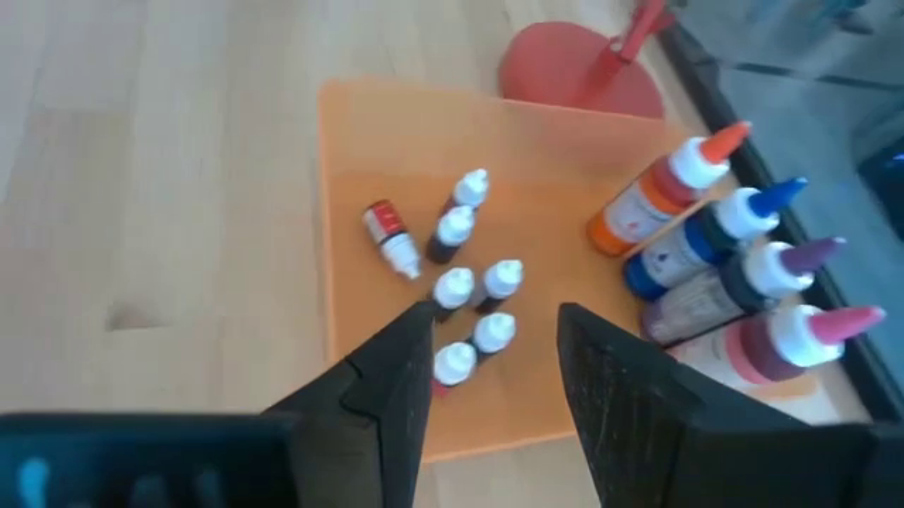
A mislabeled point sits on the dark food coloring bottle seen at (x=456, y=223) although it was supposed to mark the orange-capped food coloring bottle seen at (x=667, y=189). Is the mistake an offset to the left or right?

left

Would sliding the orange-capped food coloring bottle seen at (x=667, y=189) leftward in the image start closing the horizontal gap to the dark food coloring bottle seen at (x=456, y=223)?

yes

